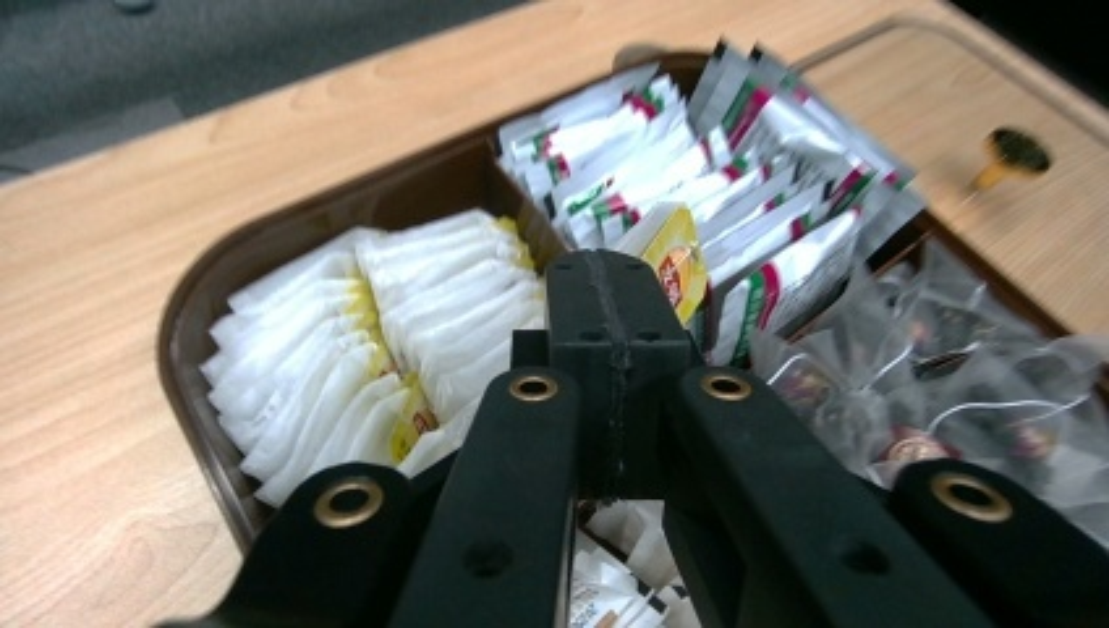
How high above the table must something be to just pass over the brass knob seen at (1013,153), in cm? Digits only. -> 3.5
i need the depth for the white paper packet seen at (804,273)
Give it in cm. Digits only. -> 19.2
